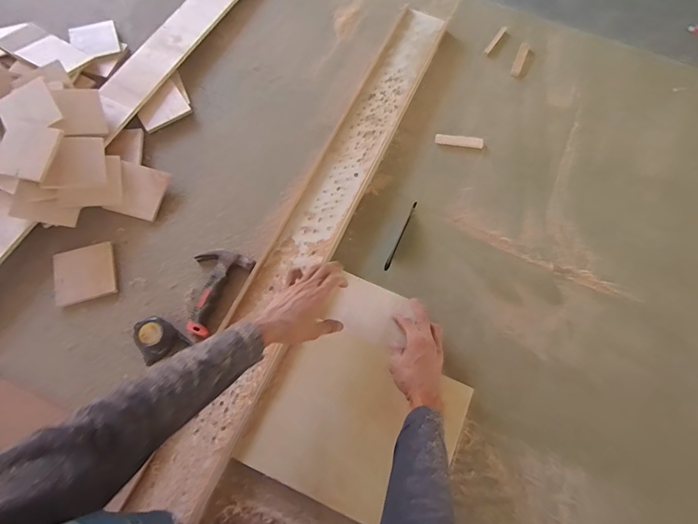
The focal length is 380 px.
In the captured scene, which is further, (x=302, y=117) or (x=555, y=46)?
(x=555, y=46)

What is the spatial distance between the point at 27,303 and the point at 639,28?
8.778 ft

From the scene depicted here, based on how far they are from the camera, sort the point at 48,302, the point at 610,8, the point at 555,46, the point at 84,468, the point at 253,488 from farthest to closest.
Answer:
the point at 610,8 → the point at 555,46 → the point at 48,302 → the point at 253,488 → the point at 84,468

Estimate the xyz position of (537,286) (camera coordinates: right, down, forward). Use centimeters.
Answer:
(34.5, 4.4, 70.1)

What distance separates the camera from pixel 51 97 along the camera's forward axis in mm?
696

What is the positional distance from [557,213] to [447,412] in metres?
0.445

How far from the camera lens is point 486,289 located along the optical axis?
69.3 cm

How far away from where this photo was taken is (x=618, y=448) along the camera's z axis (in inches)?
24.31

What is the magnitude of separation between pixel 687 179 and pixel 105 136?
1.183 m

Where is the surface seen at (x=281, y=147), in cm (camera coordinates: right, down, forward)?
(-13.8, -23.6, 78.6)

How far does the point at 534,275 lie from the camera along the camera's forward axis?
2.327ft

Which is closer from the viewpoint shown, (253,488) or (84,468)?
(84,468)

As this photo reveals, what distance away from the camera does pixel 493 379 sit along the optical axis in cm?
64.6

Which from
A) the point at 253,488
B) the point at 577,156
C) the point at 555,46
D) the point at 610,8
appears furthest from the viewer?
the point at 610,8

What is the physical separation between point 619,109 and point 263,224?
836mm

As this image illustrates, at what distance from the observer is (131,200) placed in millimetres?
723

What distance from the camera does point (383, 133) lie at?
2.598ft

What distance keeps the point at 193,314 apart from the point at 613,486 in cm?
72.4

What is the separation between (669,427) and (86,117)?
45.33 inches

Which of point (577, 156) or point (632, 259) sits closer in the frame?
point (632, 259)

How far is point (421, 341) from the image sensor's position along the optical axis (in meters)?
0.588

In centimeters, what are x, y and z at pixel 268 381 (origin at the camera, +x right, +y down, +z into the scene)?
(-13.1, 19.3, 62.1)

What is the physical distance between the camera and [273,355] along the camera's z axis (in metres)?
0.633
